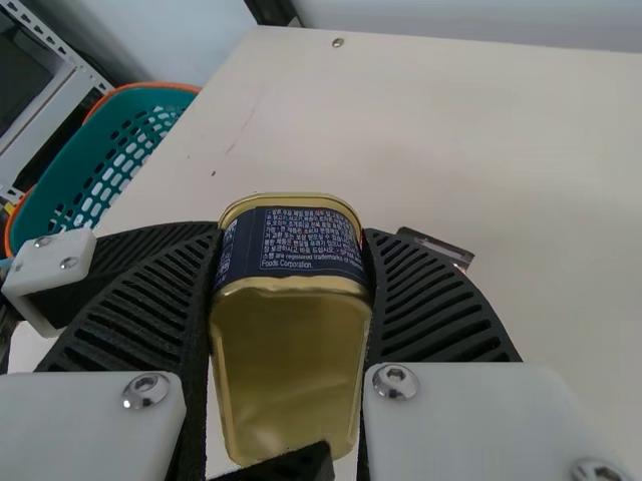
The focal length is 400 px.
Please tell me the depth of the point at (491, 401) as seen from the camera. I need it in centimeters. 6.0
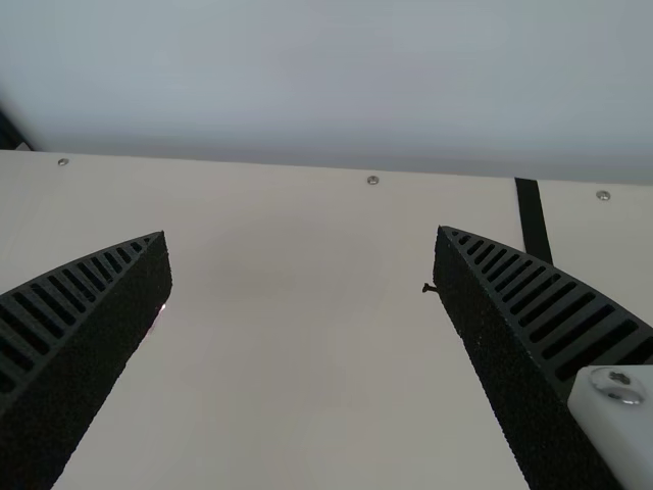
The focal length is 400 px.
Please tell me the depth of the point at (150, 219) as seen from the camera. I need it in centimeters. 48.6
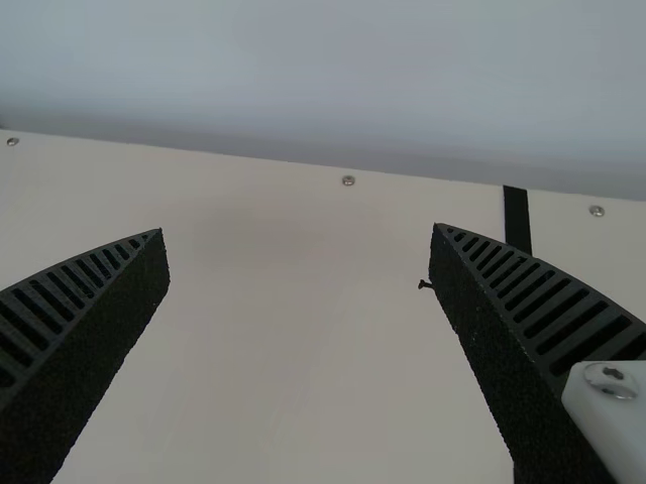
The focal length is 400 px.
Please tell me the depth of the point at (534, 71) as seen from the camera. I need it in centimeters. 36.3
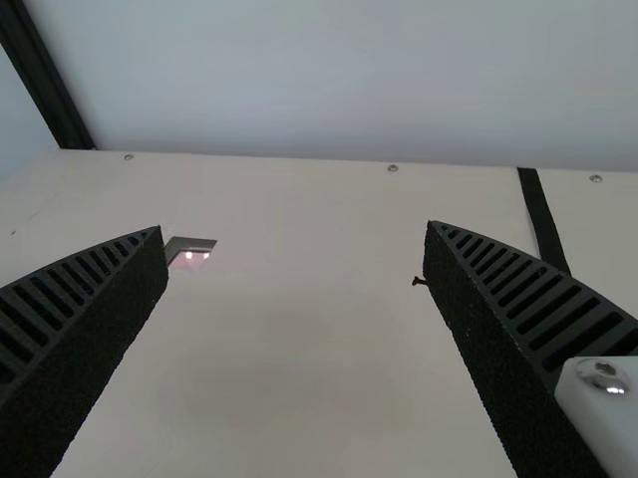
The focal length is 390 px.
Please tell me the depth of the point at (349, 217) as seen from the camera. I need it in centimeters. 48.2
